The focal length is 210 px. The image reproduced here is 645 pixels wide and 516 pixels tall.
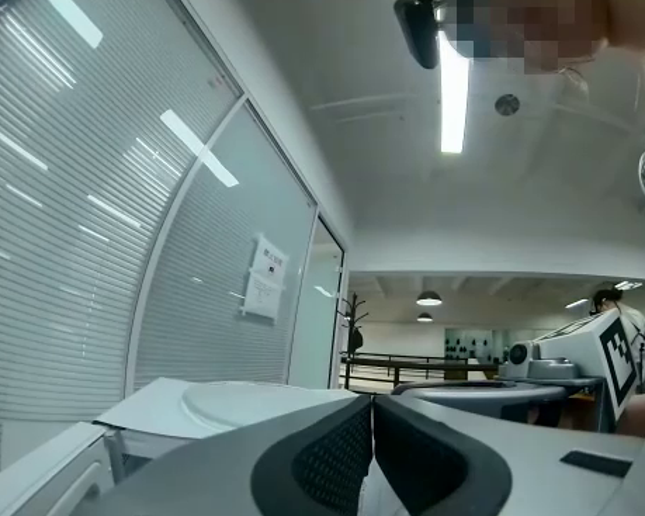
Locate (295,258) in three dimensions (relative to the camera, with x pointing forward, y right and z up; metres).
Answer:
(1.650, -0.204, 0.002)

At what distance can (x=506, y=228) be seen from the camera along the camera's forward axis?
2078 millimetres

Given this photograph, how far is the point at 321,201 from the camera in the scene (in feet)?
6.71

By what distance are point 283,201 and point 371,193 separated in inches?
75.50

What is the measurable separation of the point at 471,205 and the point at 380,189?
131.9 cm

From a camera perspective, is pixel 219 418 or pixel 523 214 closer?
pixel 219 418

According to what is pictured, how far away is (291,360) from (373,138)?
2.51 metres

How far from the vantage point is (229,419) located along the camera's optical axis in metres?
0.22

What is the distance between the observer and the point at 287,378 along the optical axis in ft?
4.61

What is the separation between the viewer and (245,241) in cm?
119.5

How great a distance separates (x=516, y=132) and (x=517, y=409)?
10.011ft

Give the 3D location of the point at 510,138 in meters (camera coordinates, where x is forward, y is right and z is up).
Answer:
(1.784, 2.085, 1.534)

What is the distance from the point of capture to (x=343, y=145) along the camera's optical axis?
8.448 feet

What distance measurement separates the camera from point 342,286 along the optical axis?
254.4 centimetres

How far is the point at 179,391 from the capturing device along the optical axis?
306 millimetres

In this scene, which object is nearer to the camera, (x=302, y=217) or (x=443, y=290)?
(x=302, y=217)

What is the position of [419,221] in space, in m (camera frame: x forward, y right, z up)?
(2.611, 1.248, 0.514)

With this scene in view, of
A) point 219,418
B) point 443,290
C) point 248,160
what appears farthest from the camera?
point 443,290

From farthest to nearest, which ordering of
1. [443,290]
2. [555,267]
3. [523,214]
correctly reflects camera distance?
1. [443,290]
2. [523,214]
3. [555,267]

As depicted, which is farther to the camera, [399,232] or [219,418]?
[399,232]

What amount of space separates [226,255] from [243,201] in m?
0.32

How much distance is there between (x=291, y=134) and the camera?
1.61m

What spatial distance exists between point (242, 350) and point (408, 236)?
228.0cm
